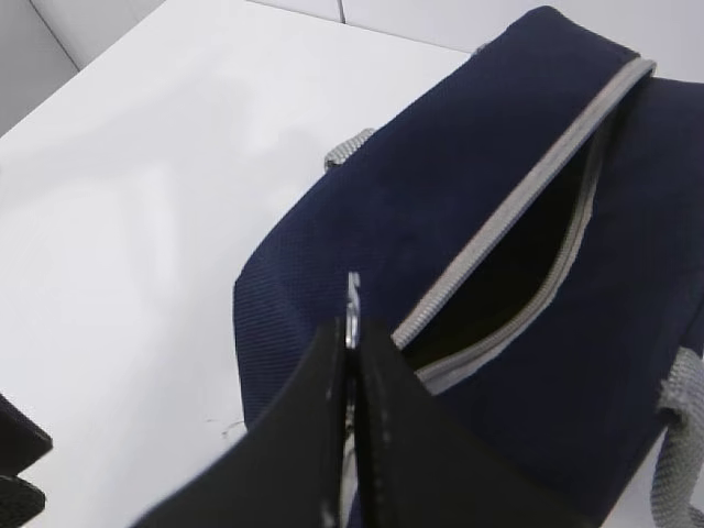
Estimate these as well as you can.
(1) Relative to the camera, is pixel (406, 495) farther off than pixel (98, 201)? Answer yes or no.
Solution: no
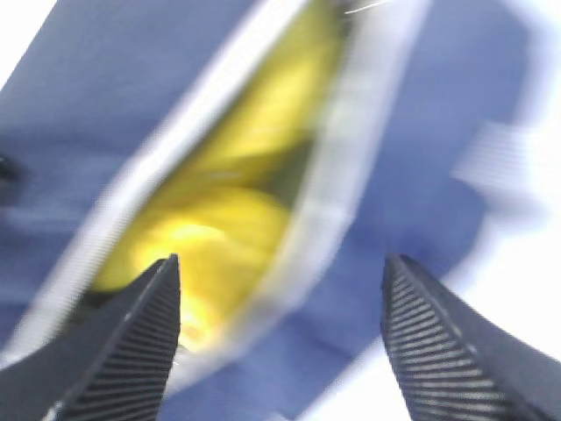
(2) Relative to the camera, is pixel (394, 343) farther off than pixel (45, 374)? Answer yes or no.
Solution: yes
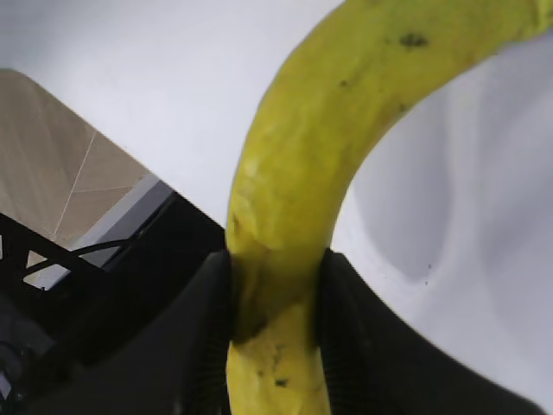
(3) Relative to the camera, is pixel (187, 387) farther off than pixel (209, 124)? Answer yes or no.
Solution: no
